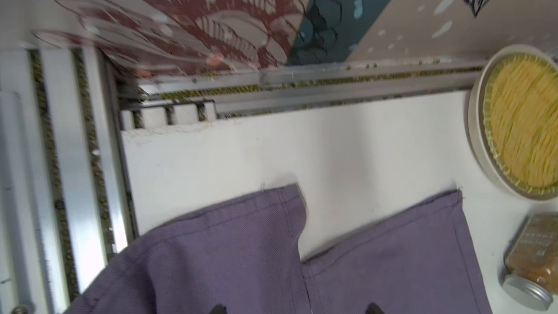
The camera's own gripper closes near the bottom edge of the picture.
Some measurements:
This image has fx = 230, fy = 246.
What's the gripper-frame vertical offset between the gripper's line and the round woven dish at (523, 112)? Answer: 2.7 centimetres up
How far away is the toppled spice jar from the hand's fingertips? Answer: 34.3 centimetres
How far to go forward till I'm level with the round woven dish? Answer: 26.3 centimetres
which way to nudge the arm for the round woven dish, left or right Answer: right
